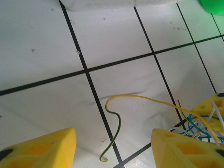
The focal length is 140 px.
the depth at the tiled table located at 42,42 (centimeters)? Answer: roughly 13.1 cm
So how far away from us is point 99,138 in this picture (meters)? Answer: roughly 0.134 m
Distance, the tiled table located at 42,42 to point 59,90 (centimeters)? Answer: roughly 4.9 cm
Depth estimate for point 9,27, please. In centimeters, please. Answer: roughly 12.2 cm
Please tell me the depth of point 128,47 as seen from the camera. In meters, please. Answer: roughly 0.173 m
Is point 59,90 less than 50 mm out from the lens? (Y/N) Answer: N
